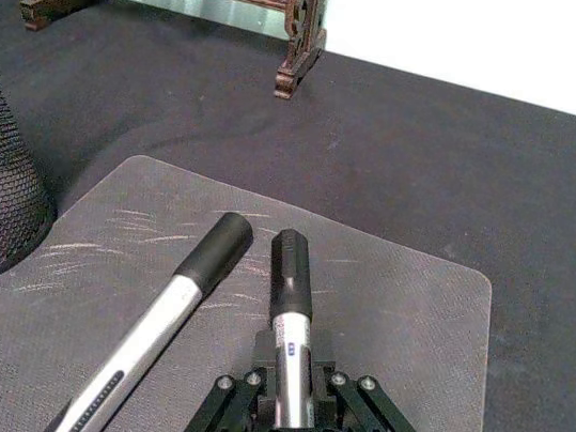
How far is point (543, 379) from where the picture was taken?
19.4 cm

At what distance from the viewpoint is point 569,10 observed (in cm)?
31.2

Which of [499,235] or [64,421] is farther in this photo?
[499,235]

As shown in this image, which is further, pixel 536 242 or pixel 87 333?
pixel 536 242

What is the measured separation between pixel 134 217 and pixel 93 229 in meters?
0.022

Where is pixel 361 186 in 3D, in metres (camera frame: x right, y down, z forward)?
(0.047, -0.019, 0.271)

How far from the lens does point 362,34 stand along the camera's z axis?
14.91 inches

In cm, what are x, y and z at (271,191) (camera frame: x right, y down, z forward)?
(-1.0, -1.5, 26.0)

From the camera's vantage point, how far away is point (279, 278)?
6.56 inches

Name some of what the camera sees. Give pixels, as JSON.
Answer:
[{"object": "water-based marker", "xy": [290, 306]}]

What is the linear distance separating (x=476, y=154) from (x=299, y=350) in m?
0.224

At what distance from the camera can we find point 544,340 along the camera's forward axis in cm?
20.8

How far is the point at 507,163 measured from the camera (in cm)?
30.2

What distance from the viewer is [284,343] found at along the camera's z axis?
150 mm

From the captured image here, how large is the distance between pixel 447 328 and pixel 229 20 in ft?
1.170

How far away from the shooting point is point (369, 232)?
0.804 ft

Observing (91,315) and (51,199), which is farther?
(51,199)

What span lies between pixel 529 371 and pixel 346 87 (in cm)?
24.9
